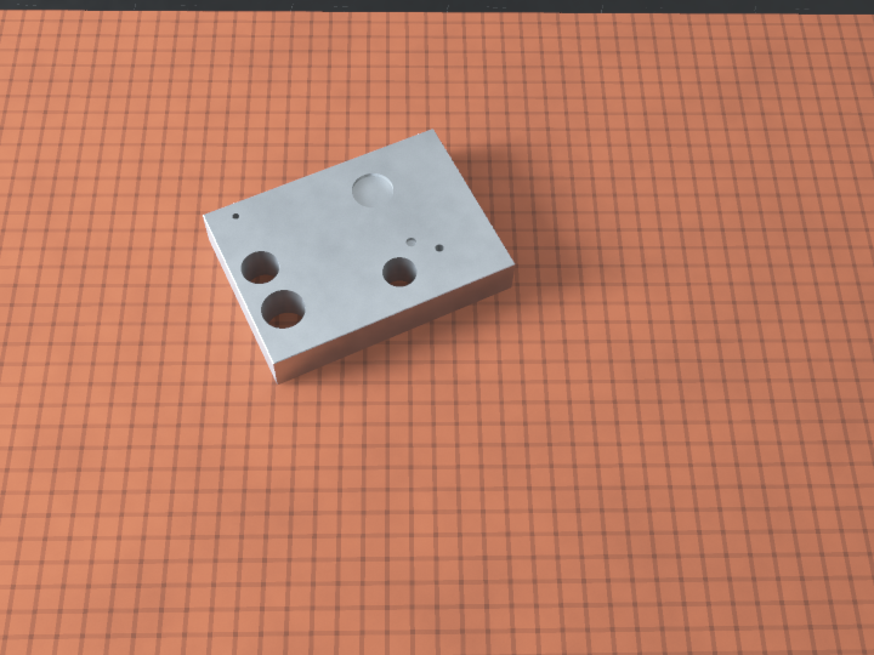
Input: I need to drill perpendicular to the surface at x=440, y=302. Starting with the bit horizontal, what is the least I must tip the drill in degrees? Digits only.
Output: 1
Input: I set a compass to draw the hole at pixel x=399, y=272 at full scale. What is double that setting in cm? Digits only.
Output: 2.3
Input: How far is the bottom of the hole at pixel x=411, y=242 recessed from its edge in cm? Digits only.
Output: 0.3
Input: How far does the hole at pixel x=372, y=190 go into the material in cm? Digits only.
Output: 0.3
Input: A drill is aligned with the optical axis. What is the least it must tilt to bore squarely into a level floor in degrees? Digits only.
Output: 28
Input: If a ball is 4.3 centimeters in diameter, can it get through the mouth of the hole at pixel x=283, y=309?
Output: no
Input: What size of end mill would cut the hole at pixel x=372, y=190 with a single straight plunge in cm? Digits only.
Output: 2.9
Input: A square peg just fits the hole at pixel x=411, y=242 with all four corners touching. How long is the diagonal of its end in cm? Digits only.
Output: 0.7
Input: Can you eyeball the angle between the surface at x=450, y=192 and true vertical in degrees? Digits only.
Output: 90
